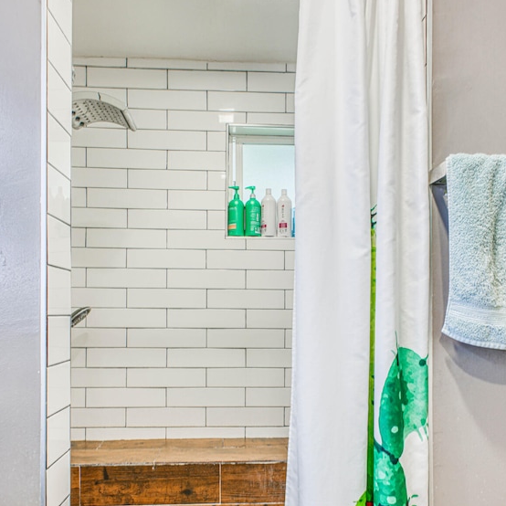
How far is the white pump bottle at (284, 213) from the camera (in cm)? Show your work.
Opposite edges: (284, 188), (284, 238)
Real size ≈ 26.5 cm
Apparent size = 238 − 188 = 50 px
Focal length ≈ 480 px
Depth = focal length × real size ÷ apparent size = 480 × 26.5 ÷ 50 = 254.4 cm
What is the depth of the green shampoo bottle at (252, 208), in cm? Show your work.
Opposite edges: (252, 186), (252, 237)
Real size ≈ 27.5 cm
Apparent size = 237 − 186 = 51 px
Depth = focal length × real size ÷ apparent size = 480 × 27.5 ÷ 51 = 258.8 cm
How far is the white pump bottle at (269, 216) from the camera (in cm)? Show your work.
Opposite edges: (268, 188), (268, 237)
Real size ≈ 26.3 cm
Apparent size = 237 − 188 = 49 px
Depth = focal length × real size ÷ apparent size = 480 × 26.3 ÷ 49 = 257.6 cm
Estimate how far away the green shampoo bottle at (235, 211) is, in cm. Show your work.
Opposite edges: (236, 185), (236, 236)
Real size ≈ 27.5 cm
Apparent size = 236 − 185 = 51 px
Depth = focal length × real size ÷ apparent size = 480 × 27.5 ÷ 51 = 258.8 cm
